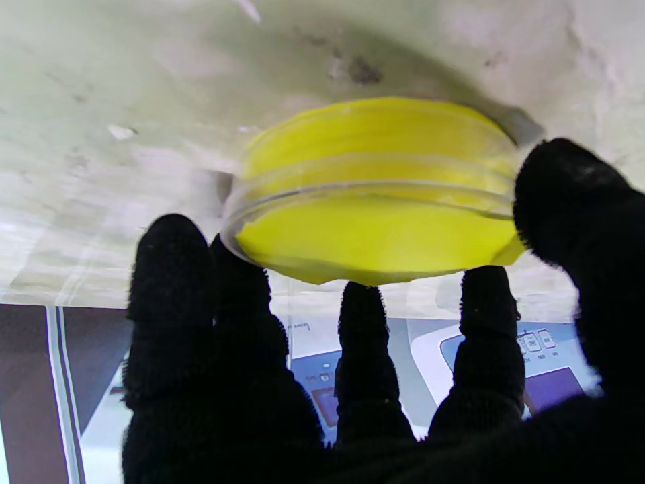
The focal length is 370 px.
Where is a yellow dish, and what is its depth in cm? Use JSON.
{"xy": [374, 191], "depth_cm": 7.4}
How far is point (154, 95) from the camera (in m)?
0.074
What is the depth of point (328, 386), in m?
0.396
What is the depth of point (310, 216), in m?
0.086
